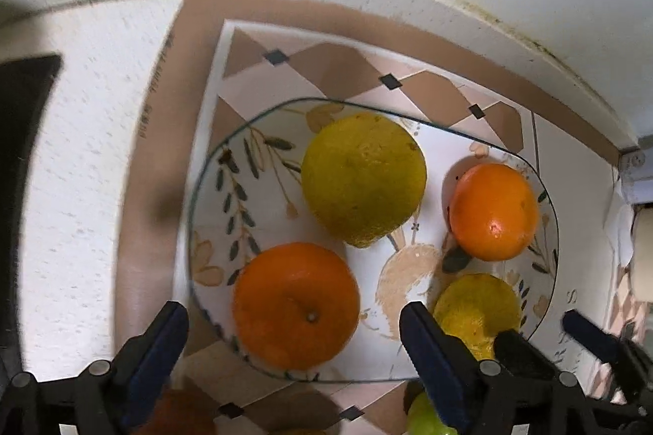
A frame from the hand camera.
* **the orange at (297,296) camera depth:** 125 mm
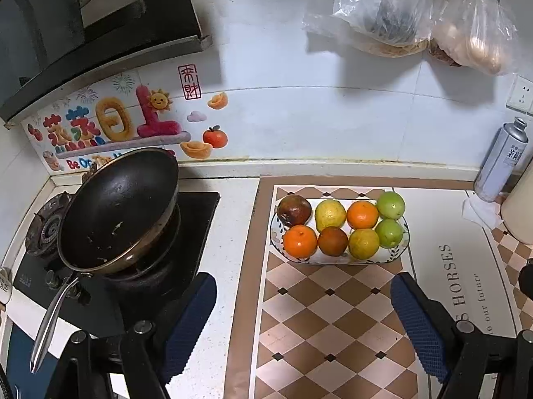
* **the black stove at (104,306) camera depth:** 379 mm
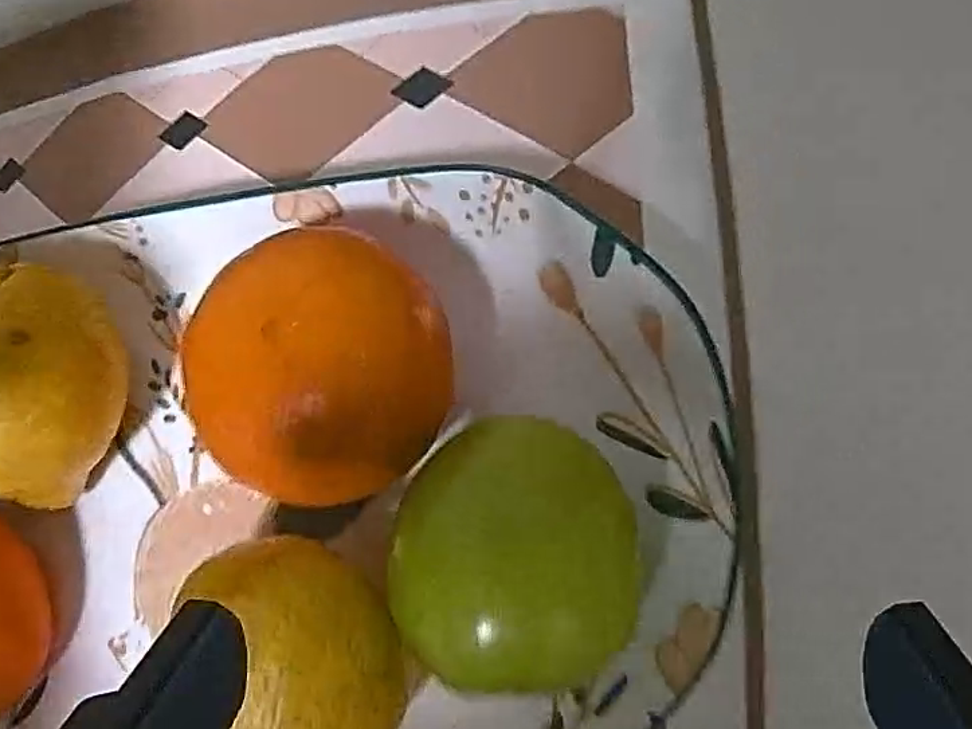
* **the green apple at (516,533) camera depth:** 151 mm
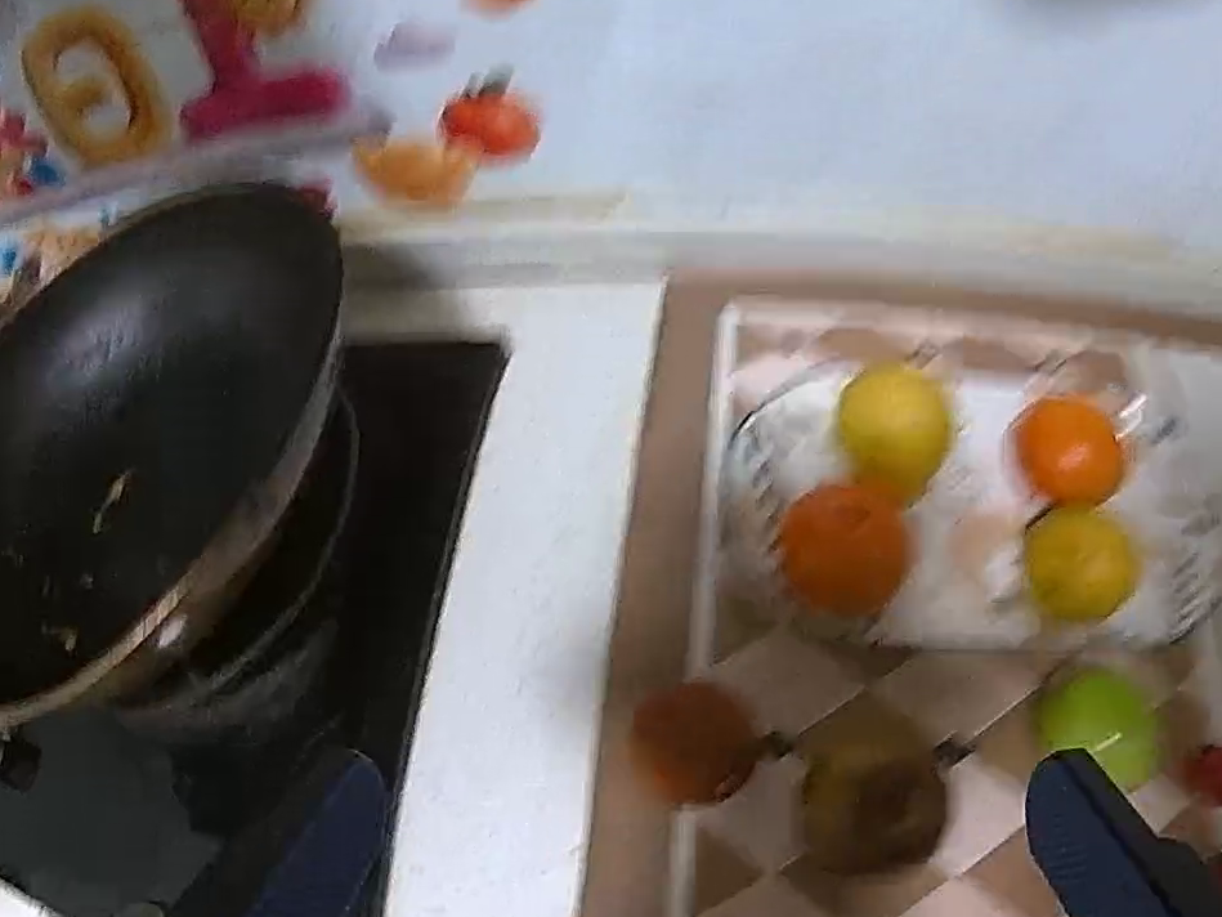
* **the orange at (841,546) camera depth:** 338 mm
